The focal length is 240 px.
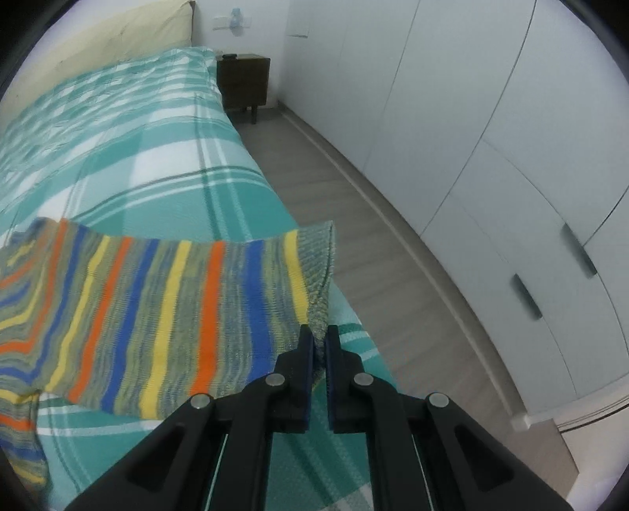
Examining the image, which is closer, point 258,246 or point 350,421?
point 350,421

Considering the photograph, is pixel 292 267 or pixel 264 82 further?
pixel 264 82

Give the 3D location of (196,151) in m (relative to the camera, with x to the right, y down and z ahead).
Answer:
(-0.144, -0.141, 0.236)

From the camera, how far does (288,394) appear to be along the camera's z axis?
0.071m

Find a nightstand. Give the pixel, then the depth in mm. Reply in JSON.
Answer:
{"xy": [244, 83], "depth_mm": 1015}

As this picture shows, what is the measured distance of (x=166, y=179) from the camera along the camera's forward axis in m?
0.192

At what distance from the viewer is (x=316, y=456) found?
109 millimetres

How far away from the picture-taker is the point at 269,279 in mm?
153

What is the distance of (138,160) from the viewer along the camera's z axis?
0.657 ft

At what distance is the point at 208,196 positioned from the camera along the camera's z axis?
197mm

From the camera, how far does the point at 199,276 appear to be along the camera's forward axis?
0.487 ft

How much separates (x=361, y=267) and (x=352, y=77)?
29.64 inches

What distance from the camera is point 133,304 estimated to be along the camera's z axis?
11.9cm

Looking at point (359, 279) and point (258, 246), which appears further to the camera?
point (359, 279)

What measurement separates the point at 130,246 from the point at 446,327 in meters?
0.866

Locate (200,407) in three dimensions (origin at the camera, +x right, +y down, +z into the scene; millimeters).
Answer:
(-36, 42, 59)

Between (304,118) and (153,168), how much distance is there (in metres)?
1.194

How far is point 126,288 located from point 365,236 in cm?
84.1
